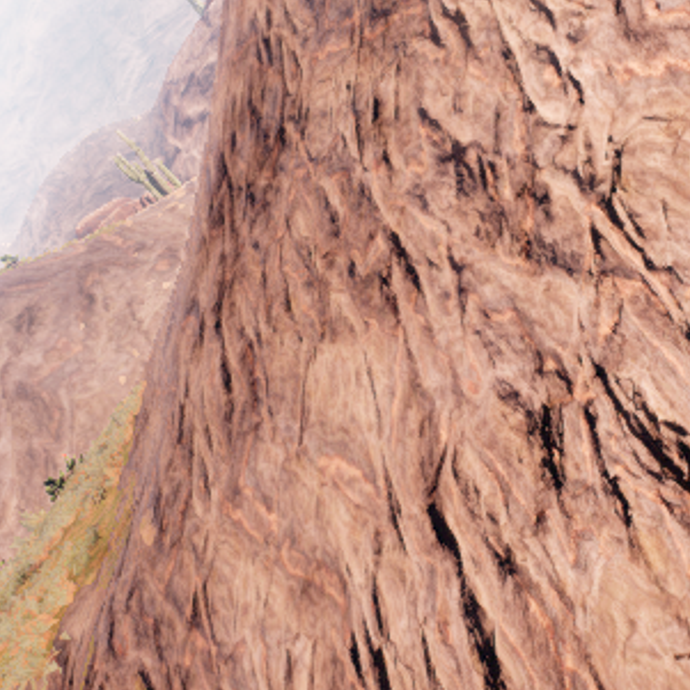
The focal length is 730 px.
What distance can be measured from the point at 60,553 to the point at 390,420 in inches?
256

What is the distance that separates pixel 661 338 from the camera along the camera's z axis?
3137 millimetres

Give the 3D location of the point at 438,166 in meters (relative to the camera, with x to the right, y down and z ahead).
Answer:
(0.60, -1.13, 4.45)

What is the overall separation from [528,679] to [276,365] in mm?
3031

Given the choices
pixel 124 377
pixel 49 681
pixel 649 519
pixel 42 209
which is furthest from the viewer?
pixel 42 209

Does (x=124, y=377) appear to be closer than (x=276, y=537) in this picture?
No

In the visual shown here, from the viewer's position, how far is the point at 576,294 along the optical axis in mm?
3527

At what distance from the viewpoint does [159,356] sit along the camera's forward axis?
31.4ft

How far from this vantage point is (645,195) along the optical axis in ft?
10.7

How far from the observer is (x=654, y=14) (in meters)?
3.24

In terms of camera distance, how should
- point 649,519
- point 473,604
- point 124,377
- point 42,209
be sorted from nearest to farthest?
point 649,519 < point 473,604 < point 124,377 < point 42,209

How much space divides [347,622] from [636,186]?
3.07 metres

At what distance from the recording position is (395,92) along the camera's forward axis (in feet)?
16.2

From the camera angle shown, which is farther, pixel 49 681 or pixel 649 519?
pixel 49 681

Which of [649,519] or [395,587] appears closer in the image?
[649,519]

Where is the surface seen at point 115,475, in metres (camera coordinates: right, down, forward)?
(-2.71, 1.51, 9.27)

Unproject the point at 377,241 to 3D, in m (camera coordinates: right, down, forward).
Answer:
(0.23, -0.72, 4.93)

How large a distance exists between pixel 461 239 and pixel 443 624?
2094 mm

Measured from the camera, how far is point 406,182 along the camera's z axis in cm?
472

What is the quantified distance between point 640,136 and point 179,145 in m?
58.1

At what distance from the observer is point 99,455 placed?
1027 cm

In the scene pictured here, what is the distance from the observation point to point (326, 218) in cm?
551

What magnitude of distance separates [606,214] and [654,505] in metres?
1.35
